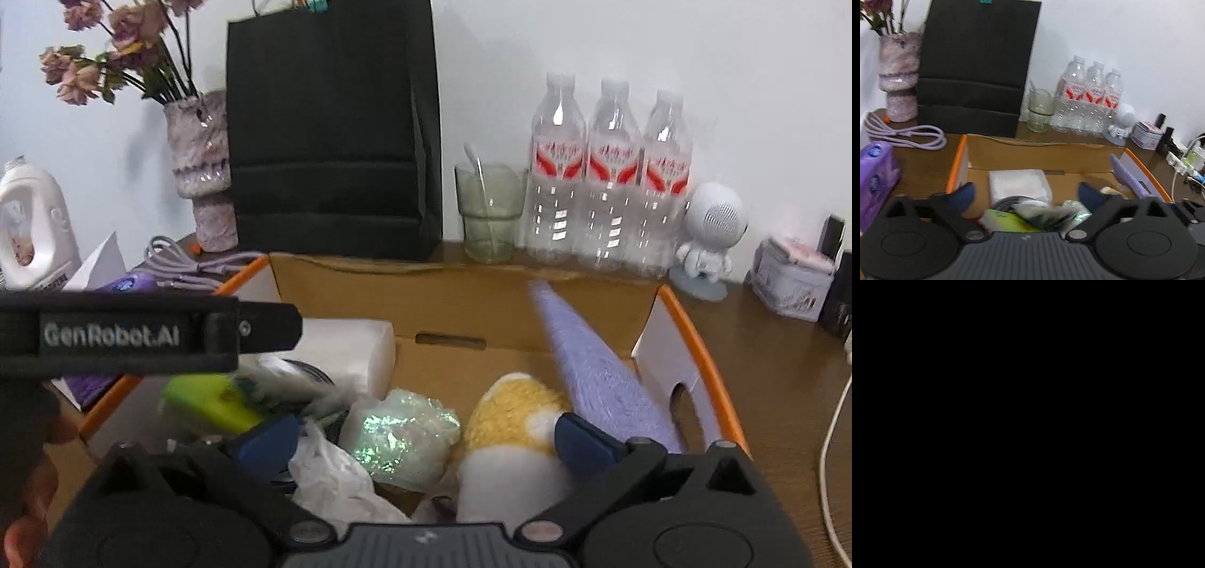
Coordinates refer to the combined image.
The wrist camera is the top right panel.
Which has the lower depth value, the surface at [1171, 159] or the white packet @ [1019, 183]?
The white packet @ [1019, 183]
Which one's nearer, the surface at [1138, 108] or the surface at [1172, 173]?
The surface at [1172, 173]
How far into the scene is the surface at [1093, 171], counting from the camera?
36.4 centimeters
